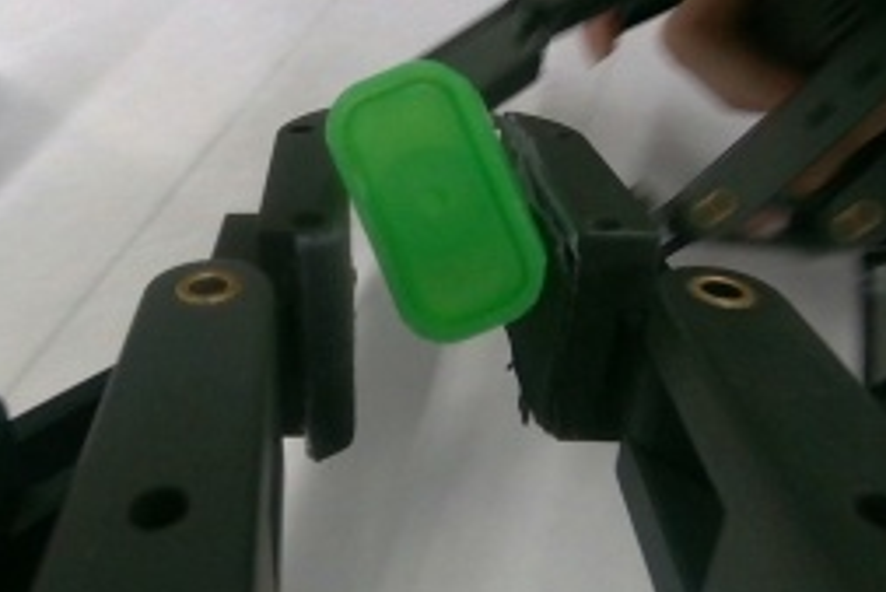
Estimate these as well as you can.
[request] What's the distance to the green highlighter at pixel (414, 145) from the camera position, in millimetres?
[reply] Its depth is about 85 mm.
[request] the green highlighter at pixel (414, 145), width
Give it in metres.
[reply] Around 0.017 m, I'd say.
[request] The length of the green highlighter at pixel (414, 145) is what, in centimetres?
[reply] around 3.1 cm
